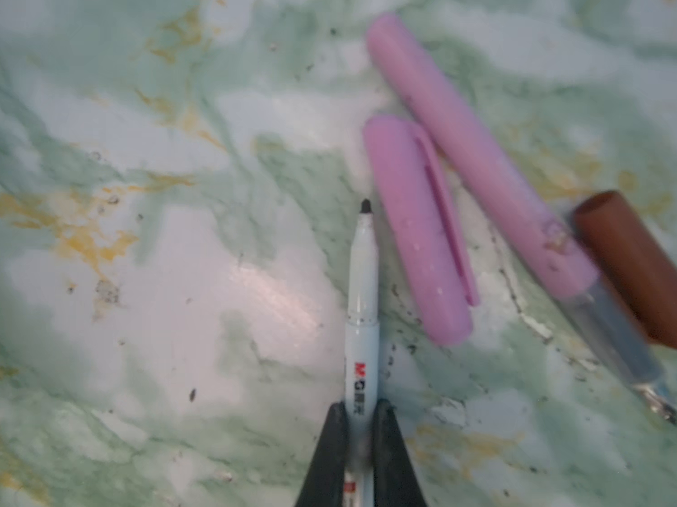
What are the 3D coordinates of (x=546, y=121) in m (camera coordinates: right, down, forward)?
(0.054, -0.032, 0.075)

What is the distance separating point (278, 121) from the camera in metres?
0.089

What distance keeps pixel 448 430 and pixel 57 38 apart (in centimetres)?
16.9

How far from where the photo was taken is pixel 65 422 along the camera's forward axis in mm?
125

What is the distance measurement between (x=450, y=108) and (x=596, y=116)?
0.038 meters

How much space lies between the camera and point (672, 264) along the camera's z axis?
0.223ft

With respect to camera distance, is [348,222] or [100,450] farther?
[100,450]

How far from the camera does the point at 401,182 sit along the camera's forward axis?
7.5cm

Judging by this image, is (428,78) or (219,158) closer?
(428,78)

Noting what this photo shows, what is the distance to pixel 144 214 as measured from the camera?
103 millimetres

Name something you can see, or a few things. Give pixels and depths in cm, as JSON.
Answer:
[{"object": "brown cap", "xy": [647, 273], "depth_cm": 6.8}]

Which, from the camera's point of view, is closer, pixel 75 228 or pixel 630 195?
pixel 630 195

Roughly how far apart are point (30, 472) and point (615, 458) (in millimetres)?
214

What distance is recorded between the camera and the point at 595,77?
0.071 m

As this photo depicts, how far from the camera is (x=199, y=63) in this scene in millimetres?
91

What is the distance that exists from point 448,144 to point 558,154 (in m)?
0.030

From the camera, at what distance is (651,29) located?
0.221 feet

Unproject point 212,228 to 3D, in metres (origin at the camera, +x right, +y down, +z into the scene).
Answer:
(-0.040, -0.008, 0.099)
